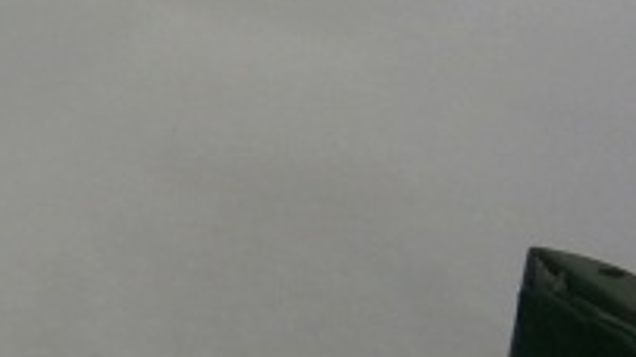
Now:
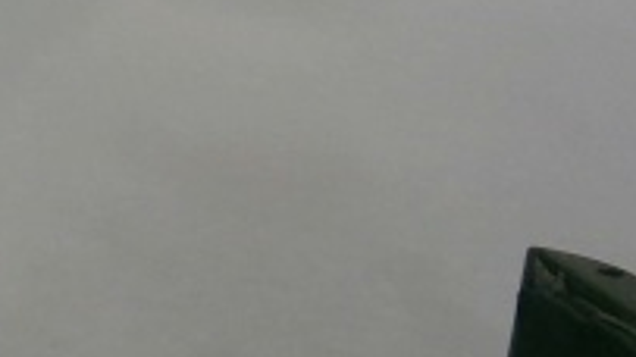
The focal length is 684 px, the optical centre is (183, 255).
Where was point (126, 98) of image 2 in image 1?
[165, 113]
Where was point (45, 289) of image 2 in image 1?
[86, 301]
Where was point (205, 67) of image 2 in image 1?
[242, 82]
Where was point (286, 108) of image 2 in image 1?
[324, 122]
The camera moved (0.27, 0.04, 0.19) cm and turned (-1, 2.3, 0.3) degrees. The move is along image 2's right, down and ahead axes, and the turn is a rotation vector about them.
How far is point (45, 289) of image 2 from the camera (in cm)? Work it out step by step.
Match in image 1: (86, 301)
Lens distortion: small
With the camera's turn undone = (86, 301) rotated by (1, -2.3, -0.3) degrees = (58, 290)
Parallax in x = 58 - 45 = 13 px
Pixels from centre = 58 - 183 = -125 px
Depth = (focal length · move right - pixels from centre · move ahead) / parallax = (684 · 0.27 - (-125) · 0.19) / 13 = (184.68 - (-23.75)) / 13 = 208.43 / 13 = 16.0 cm
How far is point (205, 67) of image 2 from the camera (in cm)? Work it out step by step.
Match in image 1: (242, 82)
Lens distortion: small
With the camera's turn undone = (242, 82) rotated by (1, -2.3, -0.3) degrees = (214, 69)
Parallax in x = 214 - 205 = 9 px, too small to triangulate
Depth by eye ≈ 19.7 cm
